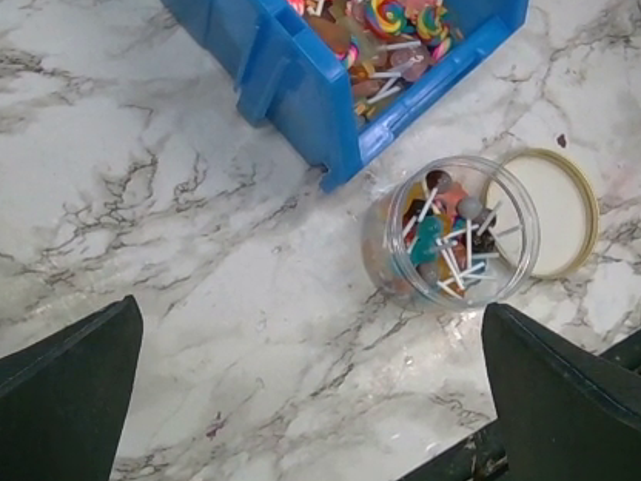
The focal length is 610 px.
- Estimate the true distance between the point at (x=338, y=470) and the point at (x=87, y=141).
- About 22.8 centimeters.
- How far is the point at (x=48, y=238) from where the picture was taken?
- About 31.7 centimeters.
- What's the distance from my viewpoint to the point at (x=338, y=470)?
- About 33.8 centimeters.
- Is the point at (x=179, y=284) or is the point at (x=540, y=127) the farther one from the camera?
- The point at (x=540, y=127).
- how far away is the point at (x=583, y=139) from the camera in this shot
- About 41.4 centimeters.
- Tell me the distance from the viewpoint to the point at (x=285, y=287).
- About 34.5 centimeters.
